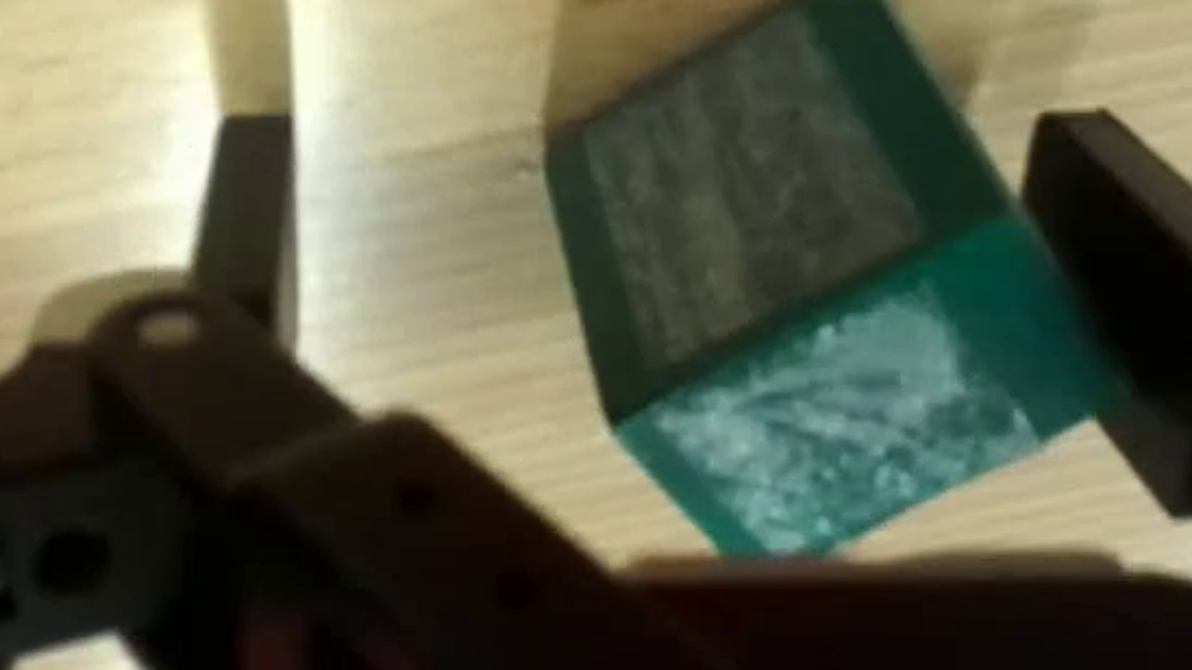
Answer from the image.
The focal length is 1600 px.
If a crop mistakenly cut the green block seen at column 849, row 355 out of the photo, which half was removed, right or left?
A) left
B) right
B)
Would the green block seen at column 849, row 355 appear on the right or left if this photo were shown unmirrored?
A) left
B) right
B)
